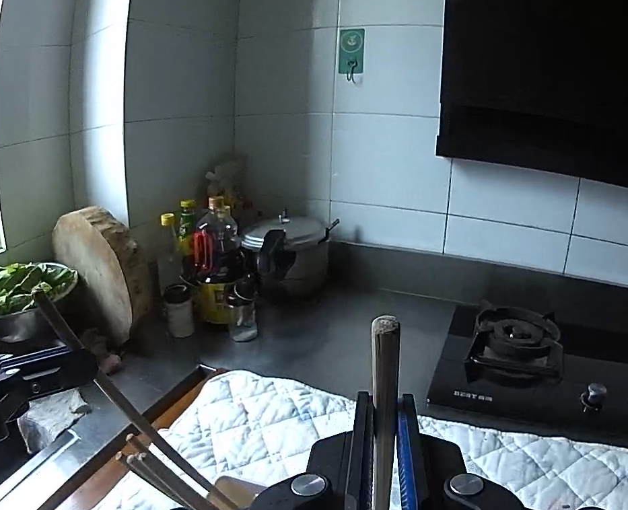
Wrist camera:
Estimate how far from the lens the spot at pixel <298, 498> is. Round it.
Approximately 3 inches.
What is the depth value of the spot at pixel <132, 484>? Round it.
18 inches from the camera.
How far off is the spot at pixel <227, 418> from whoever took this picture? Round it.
Roughly 24 inches.
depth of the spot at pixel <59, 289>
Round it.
About 28 inches from the camera.
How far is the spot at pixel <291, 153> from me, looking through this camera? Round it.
Estimated at 46 inches.
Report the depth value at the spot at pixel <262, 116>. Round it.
Maybe 46 inches.
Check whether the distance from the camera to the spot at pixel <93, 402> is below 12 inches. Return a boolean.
False
